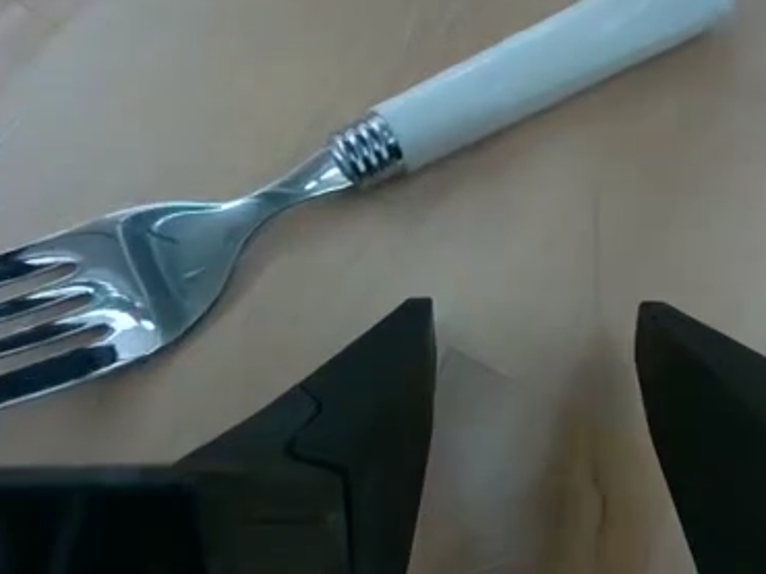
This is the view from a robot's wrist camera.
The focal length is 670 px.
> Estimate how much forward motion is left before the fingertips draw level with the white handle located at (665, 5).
It's 45 mm.
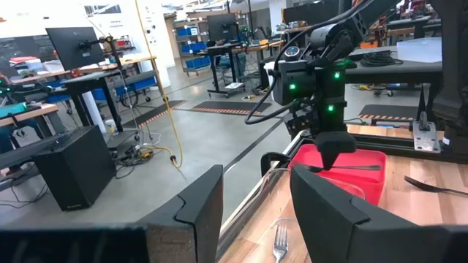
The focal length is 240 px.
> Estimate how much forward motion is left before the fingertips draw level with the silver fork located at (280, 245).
It's 220 mm.
